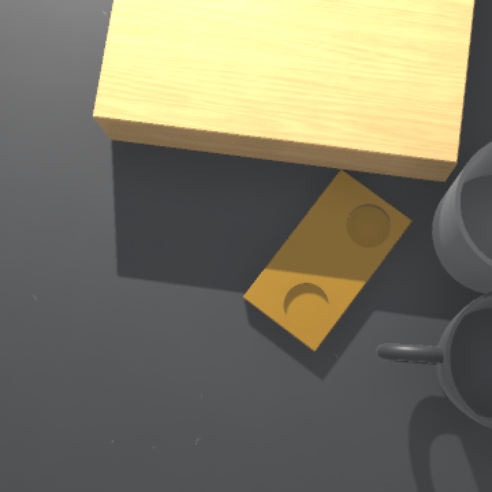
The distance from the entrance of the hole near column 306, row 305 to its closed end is 0.3 cm.
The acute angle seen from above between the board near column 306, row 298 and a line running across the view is 52°.
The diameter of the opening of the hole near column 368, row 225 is 3.0 cm.
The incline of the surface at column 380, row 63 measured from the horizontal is 0°.
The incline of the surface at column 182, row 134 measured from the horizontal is 89°.
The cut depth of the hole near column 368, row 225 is 0.7 cm.
